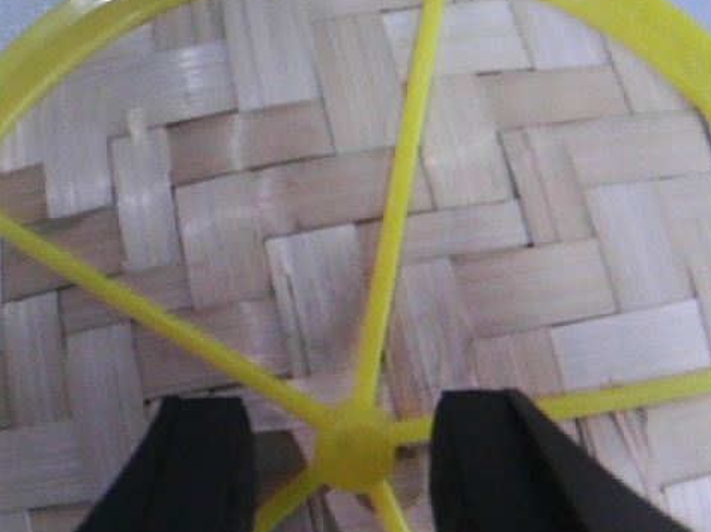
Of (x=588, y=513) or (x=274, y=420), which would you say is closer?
(x=588, y=513)

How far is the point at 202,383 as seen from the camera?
0.142 m

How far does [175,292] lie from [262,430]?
0.032 m

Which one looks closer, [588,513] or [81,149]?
[588,513]

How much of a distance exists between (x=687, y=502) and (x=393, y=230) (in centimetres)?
7.9

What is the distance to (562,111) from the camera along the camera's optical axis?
15.5 centimetres

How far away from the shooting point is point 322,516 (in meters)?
0.139

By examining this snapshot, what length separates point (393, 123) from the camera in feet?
0.493

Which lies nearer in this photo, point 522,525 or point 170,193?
point 522,525

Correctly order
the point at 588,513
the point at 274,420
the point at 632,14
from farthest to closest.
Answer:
the point at 632,14 > the point at 274,420 > the point at 588,513

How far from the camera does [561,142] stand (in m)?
0.153

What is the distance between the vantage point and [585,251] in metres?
0.149

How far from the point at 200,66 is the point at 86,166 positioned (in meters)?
0.032

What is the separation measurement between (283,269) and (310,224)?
0.41 inches

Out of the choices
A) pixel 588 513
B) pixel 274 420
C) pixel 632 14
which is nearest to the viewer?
pixel 588 513

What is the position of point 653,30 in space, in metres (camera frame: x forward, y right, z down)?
(0.162, 0.064, -0.051)

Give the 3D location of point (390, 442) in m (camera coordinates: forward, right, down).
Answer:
(0.137, 0.006, 0.032)

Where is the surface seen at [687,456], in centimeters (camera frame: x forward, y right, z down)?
(14.9, 6.5, 3.7)

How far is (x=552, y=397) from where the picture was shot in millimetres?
143

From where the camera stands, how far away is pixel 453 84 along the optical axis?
15.4 cm

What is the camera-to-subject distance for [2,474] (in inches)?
5.94

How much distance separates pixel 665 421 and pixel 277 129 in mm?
96

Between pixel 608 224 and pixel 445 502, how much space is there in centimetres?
7.2
